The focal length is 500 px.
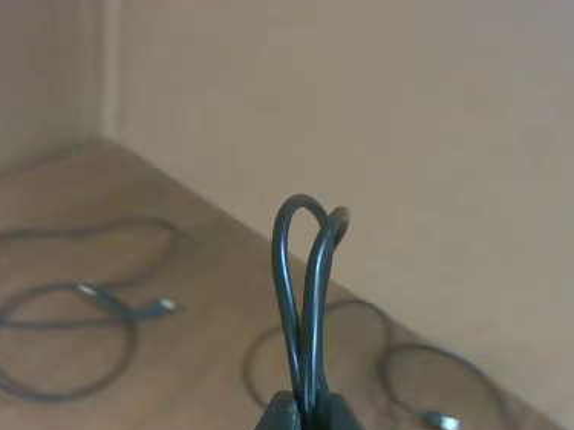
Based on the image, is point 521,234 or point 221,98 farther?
point 221,98

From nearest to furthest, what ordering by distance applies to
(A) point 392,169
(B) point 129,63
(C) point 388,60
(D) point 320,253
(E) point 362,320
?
(D) point 320,253
(C) point 388,60
(A) point 392,169
(E) point 362,320
(B) point 129,63

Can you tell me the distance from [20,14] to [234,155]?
25.6 cm

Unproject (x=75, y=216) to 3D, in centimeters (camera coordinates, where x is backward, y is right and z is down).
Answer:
(-57.1, -23.7, 0.2)

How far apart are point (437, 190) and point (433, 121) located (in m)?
0.068

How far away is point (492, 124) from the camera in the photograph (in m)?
0.423

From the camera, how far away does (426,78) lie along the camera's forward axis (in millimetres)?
436

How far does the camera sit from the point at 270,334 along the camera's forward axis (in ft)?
1.666

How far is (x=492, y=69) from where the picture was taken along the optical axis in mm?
405

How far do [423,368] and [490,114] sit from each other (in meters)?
0.274

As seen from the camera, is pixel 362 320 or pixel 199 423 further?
pixel 362 320

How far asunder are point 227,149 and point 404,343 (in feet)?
0.992

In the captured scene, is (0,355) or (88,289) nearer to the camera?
(0,355)

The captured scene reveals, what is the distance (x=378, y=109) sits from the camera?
1.548 ft

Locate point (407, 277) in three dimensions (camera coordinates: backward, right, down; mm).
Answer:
(-536, 133, 69)

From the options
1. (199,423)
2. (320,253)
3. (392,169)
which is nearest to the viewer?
(320,253)

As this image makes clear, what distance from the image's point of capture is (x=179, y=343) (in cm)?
47.3

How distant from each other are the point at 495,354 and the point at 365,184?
23.1cm

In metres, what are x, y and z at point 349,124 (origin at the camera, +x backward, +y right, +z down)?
(-0.494, 0.063, -0.089)

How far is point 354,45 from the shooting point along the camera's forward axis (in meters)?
0.459

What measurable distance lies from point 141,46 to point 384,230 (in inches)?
13.82

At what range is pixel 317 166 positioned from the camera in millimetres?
535

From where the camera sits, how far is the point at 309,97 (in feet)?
1.657
